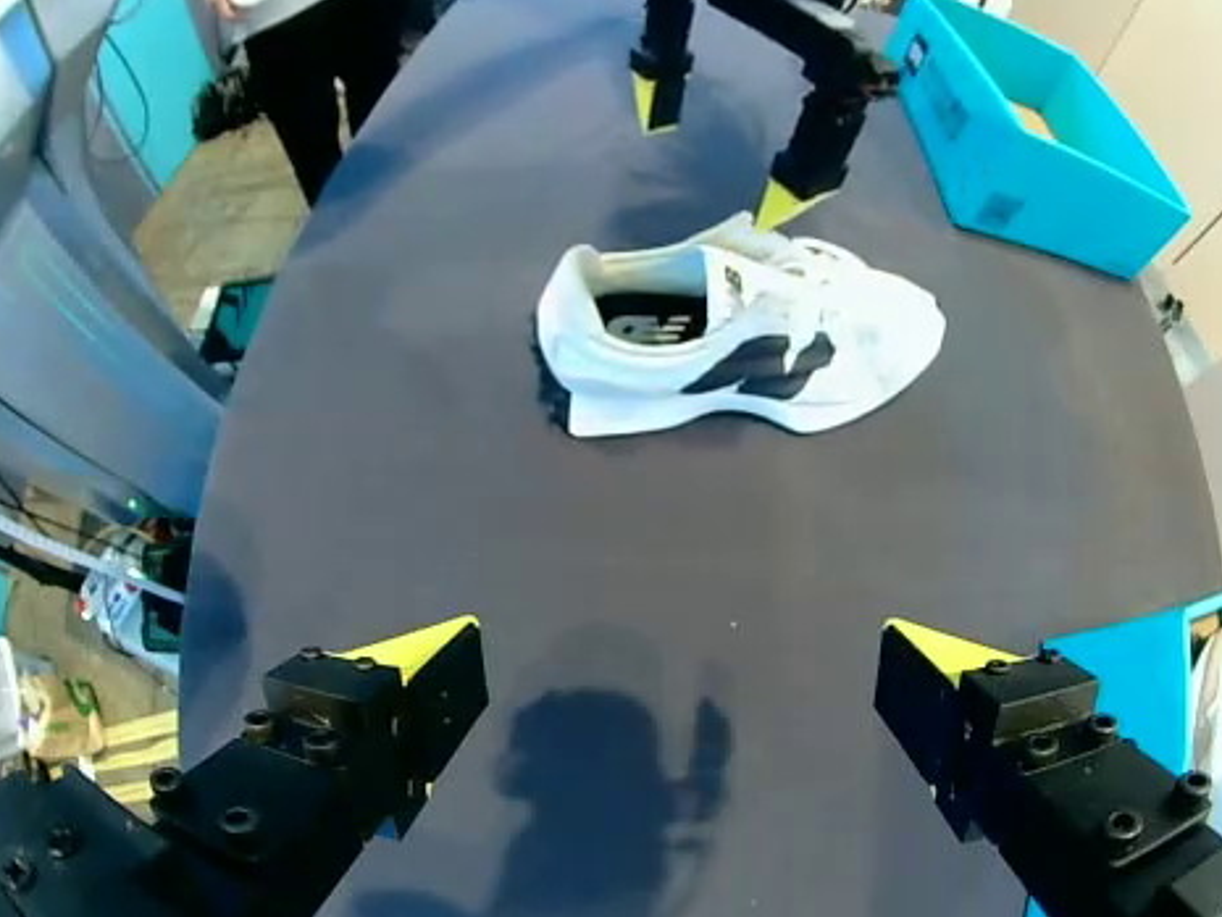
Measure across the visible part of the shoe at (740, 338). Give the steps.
Actual size ≈ 12.9 cm
Edges: (738, 216), (742, 416)
Size in pixels = √((742 − 738)² + (416 − 216)²) = 200 px
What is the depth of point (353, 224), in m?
0.42
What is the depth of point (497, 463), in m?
0.35
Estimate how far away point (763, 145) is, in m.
0.51
